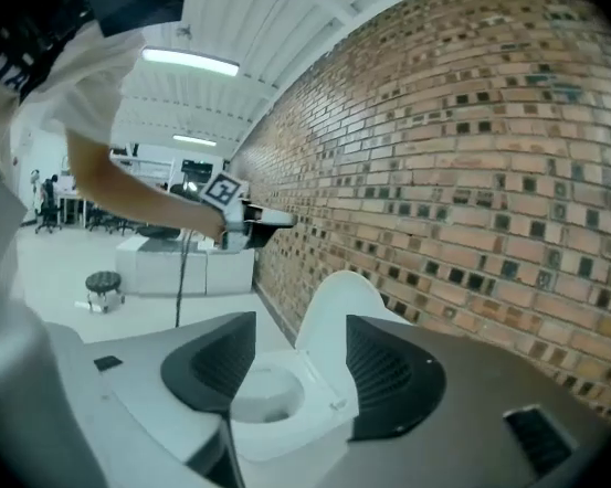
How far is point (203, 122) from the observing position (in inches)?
121.69

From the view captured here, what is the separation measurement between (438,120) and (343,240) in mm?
669

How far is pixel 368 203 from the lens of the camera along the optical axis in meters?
0.716

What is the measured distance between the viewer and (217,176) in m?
0.273

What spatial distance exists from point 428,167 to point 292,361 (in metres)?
0.901

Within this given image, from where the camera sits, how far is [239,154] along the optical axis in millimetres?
3696

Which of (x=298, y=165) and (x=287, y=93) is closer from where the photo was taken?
(x=298, y=165)

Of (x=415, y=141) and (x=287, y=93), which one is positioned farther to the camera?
(x=287, y=93)

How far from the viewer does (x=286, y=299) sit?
1.311 meters

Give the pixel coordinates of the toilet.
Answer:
[273,394]

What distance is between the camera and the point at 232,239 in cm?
29.8

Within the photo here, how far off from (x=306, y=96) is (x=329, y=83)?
0.334 metres

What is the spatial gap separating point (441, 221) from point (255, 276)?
6.199 ft

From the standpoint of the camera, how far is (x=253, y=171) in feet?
7.759

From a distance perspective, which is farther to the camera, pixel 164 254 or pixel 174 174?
pixel 174 174

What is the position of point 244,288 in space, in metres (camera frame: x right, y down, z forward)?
(-0.691, 0.519, 1.815)

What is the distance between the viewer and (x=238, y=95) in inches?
88.32

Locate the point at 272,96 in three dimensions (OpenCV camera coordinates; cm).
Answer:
(-51.1, -232.0, 203.3)
